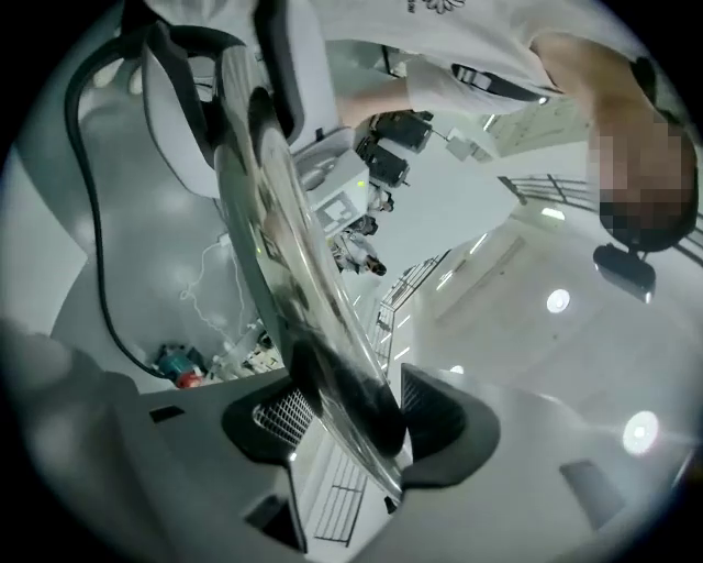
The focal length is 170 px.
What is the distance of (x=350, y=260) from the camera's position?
2.36 m

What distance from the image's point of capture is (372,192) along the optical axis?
10.907 feet

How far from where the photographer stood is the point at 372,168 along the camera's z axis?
9.590ft

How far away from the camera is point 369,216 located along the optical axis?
399.7 cm
